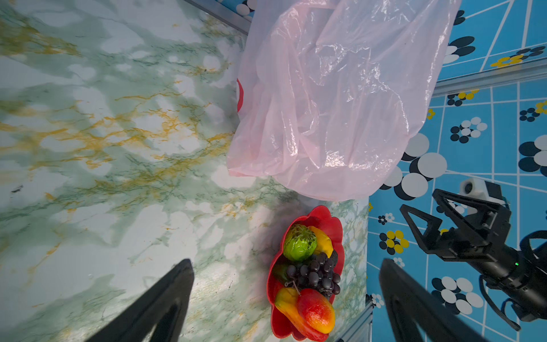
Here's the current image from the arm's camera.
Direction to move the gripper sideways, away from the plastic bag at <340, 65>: left.
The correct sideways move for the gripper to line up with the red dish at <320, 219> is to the right.
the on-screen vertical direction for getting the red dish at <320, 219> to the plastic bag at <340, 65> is up
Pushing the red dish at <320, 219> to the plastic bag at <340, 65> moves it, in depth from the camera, closer
